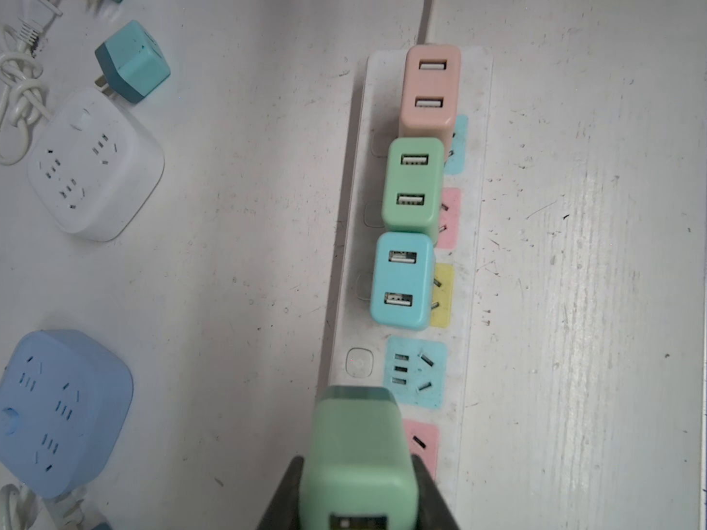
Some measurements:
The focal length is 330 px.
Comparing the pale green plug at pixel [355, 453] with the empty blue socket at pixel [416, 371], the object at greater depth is the empty blue socket.
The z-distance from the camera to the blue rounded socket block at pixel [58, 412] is 238mm.
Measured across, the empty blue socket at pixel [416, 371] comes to 33mm.
